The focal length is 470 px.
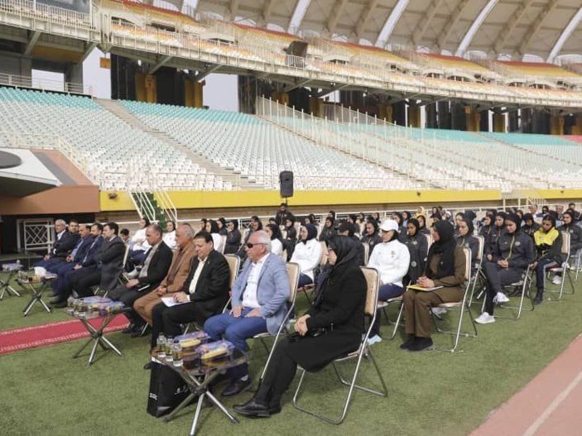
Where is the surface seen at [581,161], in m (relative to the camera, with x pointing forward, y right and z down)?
(35.41, 22.35, -4.33)

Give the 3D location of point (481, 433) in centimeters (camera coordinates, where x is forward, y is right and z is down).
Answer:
(337, 139, 157)

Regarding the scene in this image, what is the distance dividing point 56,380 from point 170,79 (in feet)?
99.0

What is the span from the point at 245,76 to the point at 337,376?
3194 centimetres

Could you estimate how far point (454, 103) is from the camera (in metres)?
44.8

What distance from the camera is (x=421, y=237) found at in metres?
7.07

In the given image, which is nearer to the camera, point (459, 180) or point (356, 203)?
point (356, 203)

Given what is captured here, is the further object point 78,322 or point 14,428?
point 78,322

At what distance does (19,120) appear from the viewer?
17815 mm

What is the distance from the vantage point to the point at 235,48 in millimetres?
32206

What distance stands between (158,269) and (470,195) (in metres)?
20.4

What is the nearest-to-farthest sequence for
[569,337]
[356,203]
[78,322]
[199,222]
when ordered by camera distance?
[569,337], [78,322], [199,222], [356,203]

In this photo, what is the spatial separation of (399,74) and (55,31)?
2725cm

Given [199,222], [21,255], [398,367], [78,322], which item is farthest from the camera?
[199,222]

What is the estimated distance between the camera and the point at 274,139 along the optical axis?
25.7 meters

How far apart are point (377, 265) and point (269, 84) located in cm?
3170

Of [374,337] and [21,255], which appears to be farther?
[21,255]

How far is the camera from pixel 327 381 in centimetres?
444

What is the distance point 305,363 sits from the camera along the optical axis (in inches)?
144

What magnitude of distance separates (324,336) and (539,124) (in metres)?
53.0

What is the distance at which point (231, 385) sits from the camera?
165 inches

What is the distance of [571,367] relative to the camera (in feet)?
15.0

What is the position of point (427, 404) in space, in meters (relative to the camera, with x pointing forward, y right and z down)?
(3.85, 1.13, 1.55)
